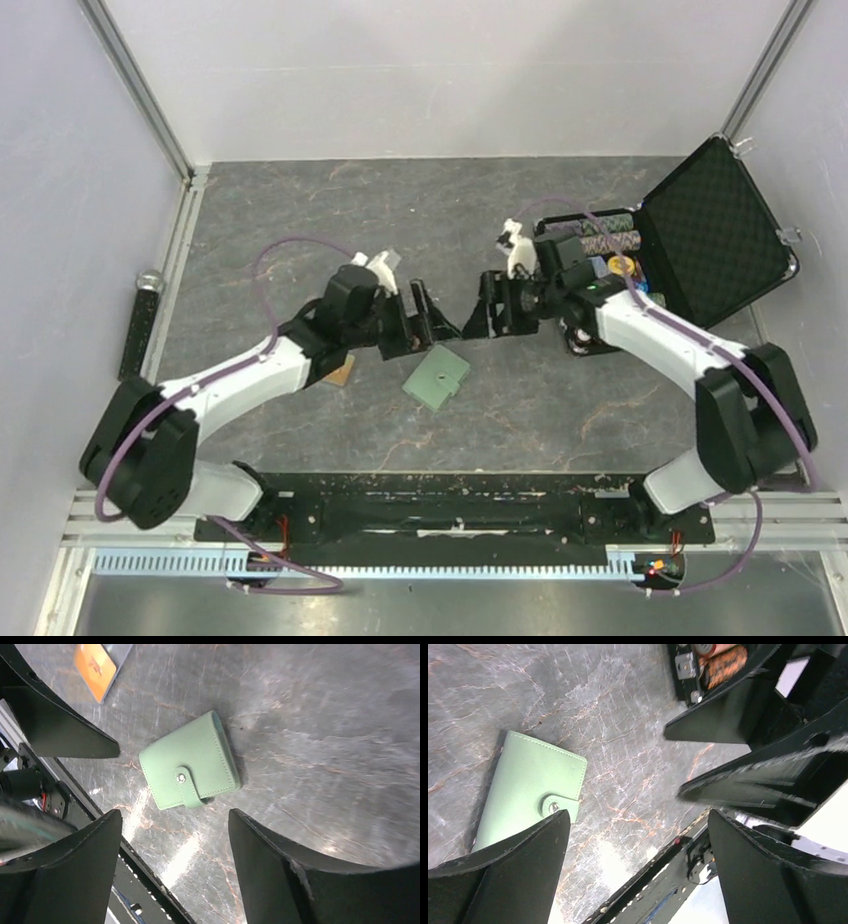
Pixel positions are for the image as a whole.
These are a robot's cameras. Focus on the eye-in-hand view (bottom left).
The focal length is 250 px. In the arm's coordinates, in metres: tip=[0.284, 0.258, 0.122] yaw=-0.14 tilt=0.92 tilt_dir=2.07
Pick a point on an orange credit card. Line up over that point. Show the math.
Orange credit card: at (94, 664)
Going straight down, the gripper lands at: (249, 785)
Error right in the image ≈ -0.223 m
Error up in the image ≈ 0.141 m
Image right, in the arm's axes = (cos(yaw), sin(yaw)) = (cos(-0.14), sin(-0.14)) = (0.990, -0.140)
Image up, in the arm's axes = (-sin(yaw), cos(yaw)) = (0.140, 0.990)
Move = error right · image right + error up · image up = -0.223 · (0.990, -0.140) + 0.141 · (0.140, 0.990) = (-0.201, 0.171) m
Goal = tip + move = (0.284, 0.258) + (-0.201, 0.171) = (0.083, 0.429) m
Length of the move = √((-0.201)² + 0.171²) = 0.264 m
Lined up before the move (within 0.02 m)? 0.264 ≥ 0.02, so no
